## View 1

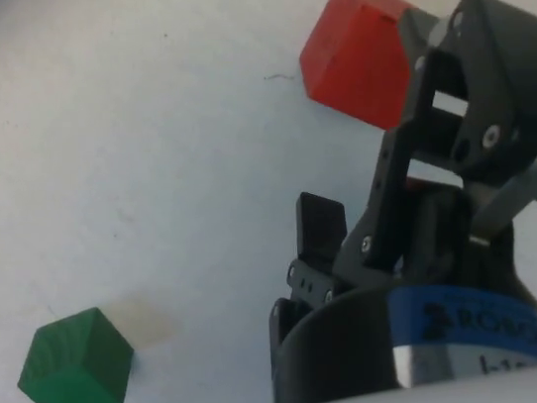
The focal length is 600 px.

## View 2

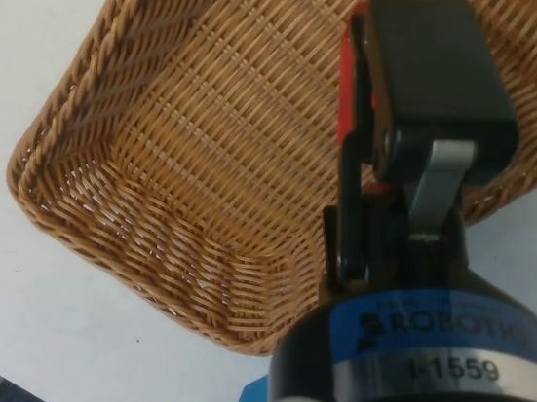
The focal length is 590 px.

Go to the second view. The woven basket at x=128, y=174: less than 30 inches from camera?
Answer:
yep
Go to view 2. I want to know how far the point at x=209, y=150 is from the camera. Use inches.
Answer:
14 inches
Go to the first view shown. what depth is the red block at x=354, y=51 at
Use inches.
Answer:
10 inches
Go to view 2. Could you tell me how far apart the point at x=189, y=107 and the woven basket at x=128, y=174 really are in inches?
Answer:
3 inches
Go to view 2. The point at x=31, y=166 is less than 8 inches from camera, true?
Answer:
nope
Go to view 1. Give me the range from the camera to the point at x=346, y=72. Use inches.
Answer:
11 inches
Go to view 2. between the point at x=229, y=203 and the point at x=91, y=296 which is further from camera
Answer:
the point at x=91, y=296
